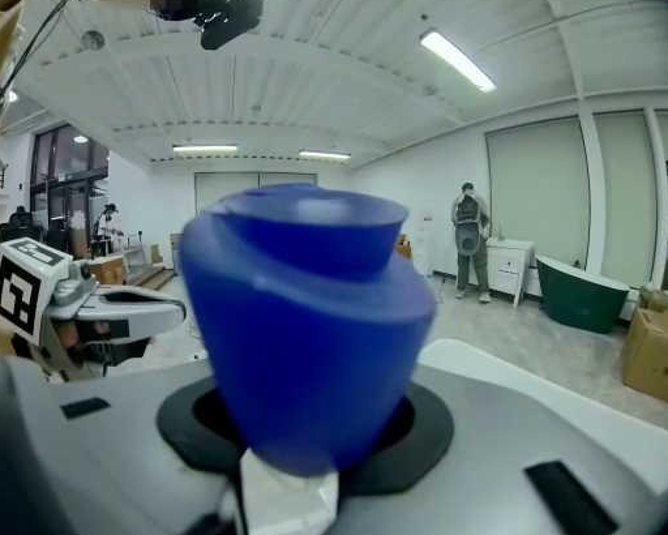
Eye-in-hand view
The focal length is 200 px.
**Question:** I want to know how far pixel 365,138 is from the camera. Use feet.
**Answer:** 12.2

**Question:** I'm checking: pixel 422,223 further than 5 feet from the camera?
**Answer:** Yes

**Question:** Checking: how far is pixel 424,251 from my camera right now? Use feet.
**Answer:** 11.6

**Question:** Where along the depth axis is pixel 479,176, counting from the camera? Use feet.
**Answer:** 8.7

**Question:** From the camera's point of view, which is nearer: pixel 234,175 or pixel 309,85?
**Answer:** pixel 309,85

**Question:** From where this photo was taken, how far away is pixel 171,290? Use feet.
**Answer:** 9.5

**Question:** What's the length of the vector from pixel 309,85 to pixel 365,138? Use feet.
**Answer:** 6.9

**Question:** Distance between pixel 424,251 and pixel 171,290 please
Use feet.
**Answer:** 15.5

